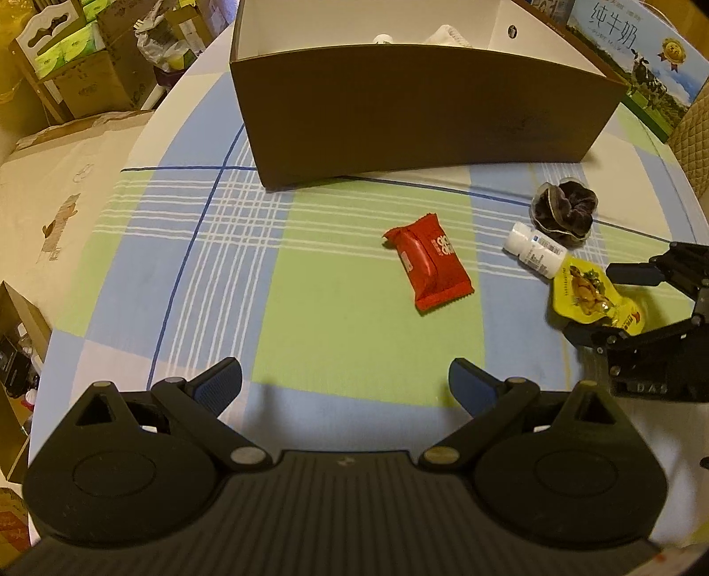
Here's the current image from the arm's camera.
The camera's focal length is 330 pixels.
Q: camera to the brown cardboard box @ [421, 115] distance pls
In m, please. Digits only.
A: 0.211
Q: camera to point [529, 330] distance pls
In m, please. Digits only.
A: 0.208
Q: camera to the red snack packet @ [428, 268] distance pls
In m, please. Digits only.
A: 0.206
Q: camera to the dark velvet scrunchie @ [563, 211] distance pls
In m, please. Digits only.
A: 0.219
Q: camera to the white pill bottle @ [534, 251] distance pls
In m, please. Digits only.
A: 0.213
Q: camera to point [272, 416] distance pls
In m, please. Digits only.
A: 0.182
